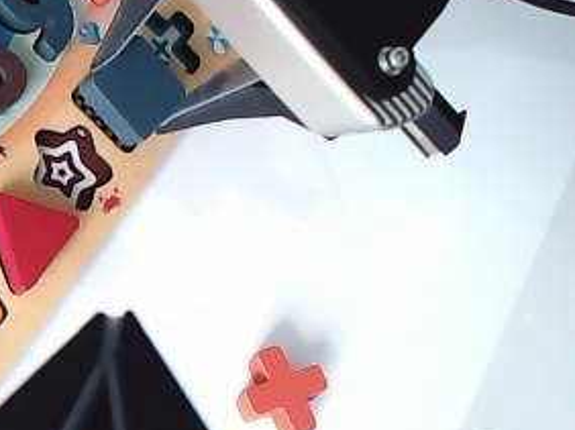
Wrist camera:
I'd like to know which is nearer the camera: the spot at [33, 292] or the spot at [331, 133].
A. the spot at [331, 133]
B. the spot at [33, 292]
A.
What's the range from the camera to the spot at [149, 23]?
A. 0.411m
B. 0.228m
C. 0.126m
A.
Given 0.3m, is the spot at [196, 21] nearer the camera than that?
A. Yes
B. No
B.
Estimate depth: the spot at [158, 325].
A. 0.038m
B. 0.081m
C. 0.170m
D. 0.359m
D.
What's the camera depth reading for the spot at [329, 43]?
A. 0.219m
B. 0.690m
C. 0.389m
A.
